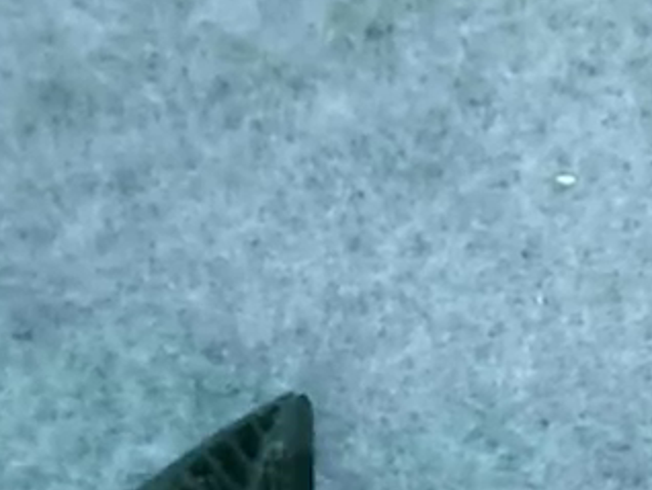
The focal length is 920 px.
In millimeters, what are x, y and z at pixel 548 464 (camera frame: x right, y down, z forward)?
(29, 29, 120)

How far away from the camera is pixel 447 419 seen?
11.9 centimetres

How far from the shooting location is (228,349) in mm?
116

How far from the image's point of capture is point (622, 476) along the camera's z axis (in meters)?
0.12

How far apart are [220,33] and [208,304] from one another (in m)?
0.03

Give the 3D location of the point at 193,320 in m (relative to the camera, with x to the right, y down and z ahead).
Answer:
(-0.016, 0.009, 0.116)

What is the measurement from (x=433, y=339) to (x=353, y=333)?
1.0cm

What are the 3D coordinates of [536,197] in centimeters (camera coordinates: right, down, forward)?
(2.7, -0.6, 11.9)

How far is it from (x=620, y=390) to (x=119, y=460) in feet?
0.21

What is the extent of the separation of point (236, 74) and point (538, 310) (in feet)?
0.16

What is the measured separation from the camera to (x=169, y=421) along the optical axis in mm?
116

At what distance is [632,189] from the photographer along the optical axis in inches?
4.73

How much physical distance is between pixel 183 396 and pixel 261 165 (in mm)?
30

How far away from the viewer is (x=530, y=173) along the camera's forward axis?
119 millimetres

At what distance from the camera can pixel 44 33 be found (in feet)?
0.37

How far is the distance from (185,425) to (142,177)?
0.102 feet

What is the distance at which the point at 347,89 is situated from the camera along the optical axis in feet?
0.38

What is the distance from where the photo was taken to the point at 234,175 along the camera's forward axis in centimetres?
11.5
